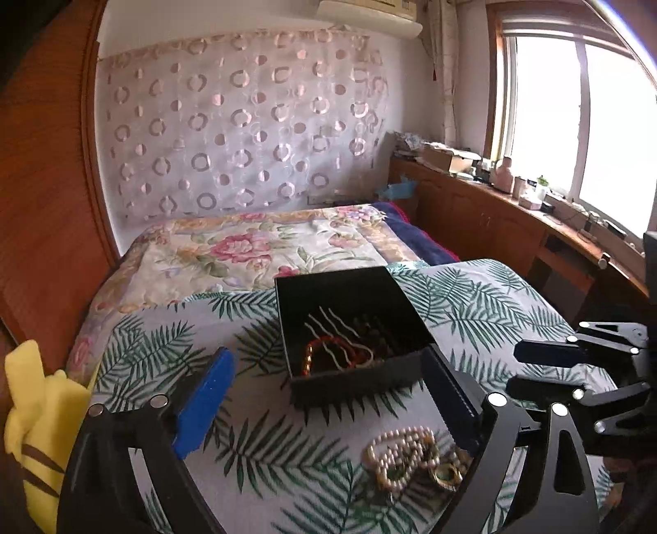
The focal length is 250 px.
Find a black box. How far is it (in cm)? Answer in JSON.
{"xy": [354, 291], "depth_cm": 29.1}
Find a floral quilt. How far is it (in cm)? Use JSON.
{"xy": [181, 258], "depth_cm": 91.3}
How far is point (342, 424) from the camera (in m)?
0.193
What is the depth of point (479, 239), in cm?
135.5
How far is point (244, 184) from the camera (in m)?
1.807
